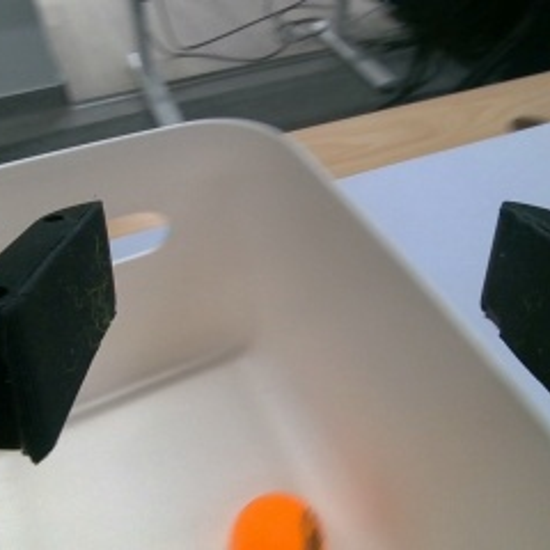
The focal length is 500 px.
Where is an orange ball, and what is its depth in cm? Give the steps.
Pixel: (276, 525)
Edge pixels: (237, 521), (317, 521)
Apparent size = 317 - 237 = 80 px
Actual size ≈ 3.7 cm
Depth = focal length · actual size / apparent size = 500 · 3.7 / 80 = 23.1 cm
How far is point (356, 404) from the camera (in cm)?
20.9
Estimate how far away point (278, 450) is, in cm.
25.9
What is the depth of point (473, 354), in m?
0.14
